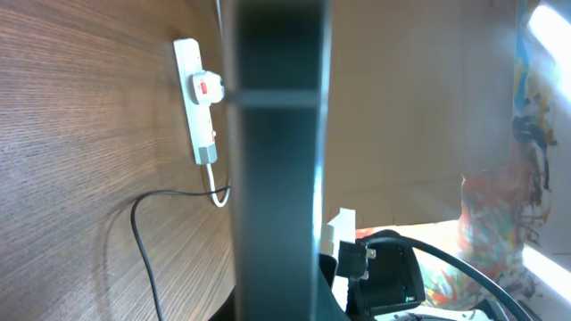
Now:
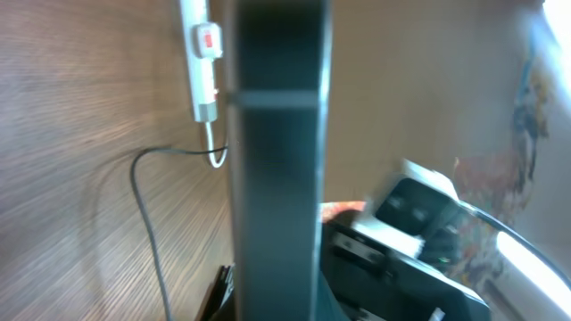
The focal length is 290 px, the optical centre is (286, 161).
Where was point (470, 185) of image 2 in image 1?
[484, 200]
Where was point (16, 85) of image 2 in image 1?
[21, 151]
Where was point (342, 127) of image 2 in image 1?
[343, 156]
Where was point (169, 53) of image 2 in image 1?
[166, 103]
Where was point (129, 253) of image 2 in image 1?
[133, 303]
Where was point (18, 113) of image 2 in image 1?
[22, 177]
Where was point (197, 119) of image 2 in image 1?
[198, 162]
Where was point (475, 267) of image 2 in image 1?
[503, 287]
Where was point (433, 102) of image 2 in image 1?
[431, 123]
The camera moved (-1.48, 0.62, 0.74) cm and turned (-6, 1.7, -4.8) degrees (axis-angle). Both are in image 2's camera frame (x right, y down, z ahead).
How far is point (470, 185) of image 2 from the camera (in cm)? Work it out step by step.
In image 1: (484, 200)
Lens distortion: small
With the camera's turn undone = (484, 200) rotated by (6, -1.7, 4.8) degrees = (467, 185)
Parallax in x = 467 − 470 = -3 px, too small to triangulate
Estimated depth ≈ 239.7 cm
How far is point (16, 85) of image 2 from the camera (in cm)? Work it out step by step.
In image 1: (21, 151)
Lens distortion: small
With the camera's turn undone = (21, 151) rotated by (6, -1.7, 4.8) degrees = (4, 96)
Parallax in x = 4 − 16 = -12 px
Pixels from centre = 4 − 286 = -282 px
Depth = (focal length × move right − pixels from centre × move ahead) / parallax = (290 × (-1.48) − (-282) × 0.74) / (-12) = (-429.2 − (-208.68)) / (-12) = -220.52 / (-12) = 18.4 cm
